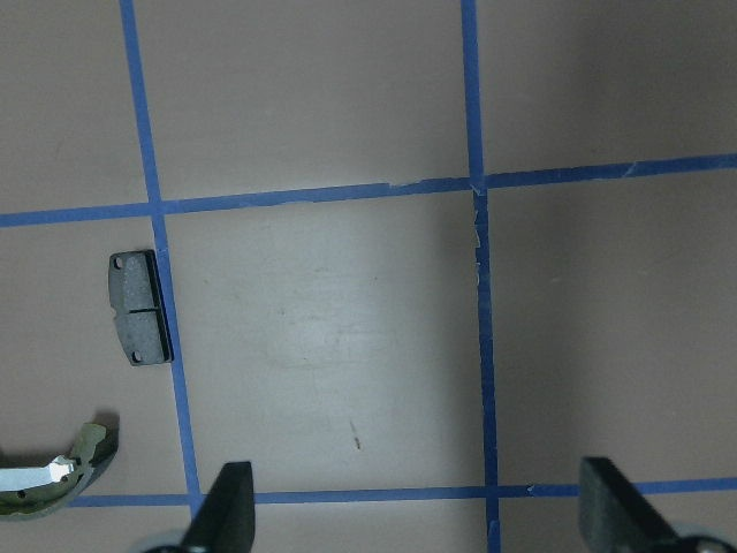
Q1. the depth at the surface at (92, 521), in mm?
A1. Relative to the camera, the surface at (92, 521) sits at a depth of 453 millimeters.

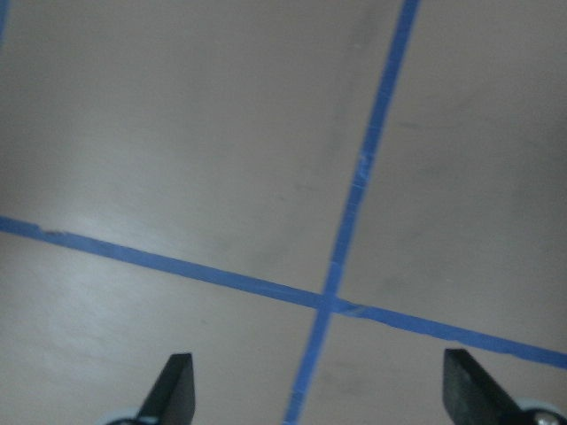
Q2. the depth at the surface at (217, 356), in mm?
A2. Relative to the camera, the surface at (217, 356) sits at a depth of 279 millimeters.

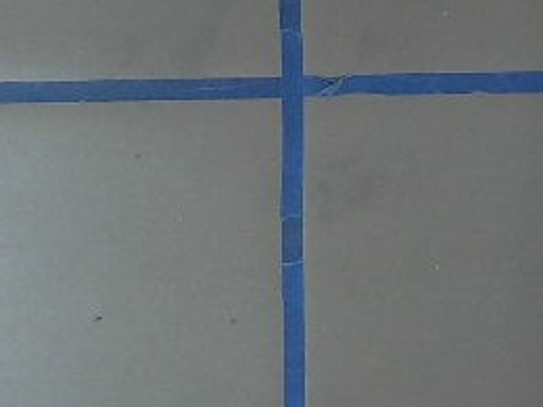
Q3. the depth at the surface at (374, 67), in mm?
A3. Relative to the camera, the surface at (374, 67) sits at a depth of 449 millimeters.

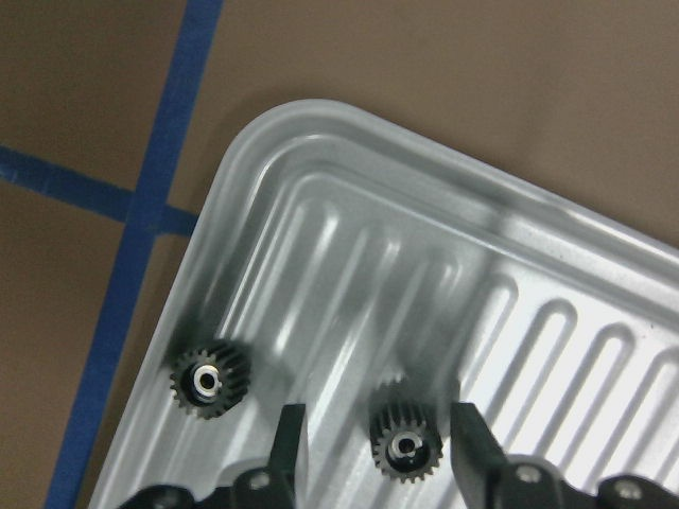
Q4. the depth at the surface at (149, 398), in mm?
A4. Relative to the camera, the surface at (149, 398) sits at a depth of 152 millimeters.

